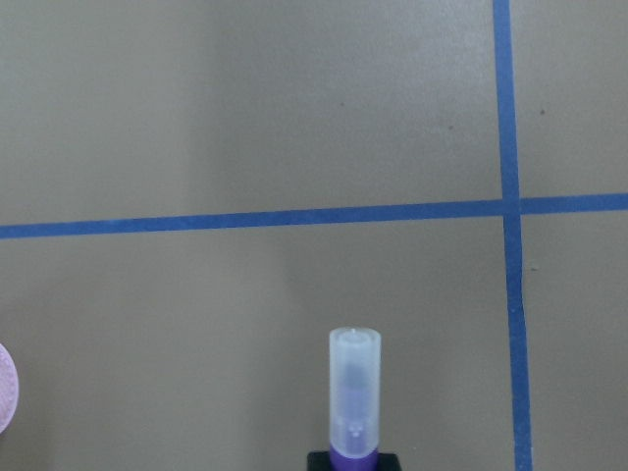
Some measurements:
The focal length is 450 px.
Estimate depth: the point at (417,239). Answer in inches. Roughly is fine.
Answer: The camera is 11 in from the point at (417,239).
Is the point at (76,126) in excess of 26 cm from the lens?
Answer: Yes.
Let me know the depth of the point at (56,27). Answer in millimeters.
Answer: Estimated at 339 mm.
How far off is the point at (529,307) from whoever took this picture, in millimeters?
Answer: The depth is 275 mm.
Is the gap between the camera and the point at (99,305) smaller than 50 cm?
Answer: Yes.
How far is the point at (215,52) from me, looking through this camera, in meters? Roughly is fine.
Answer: That's 0.32 m.
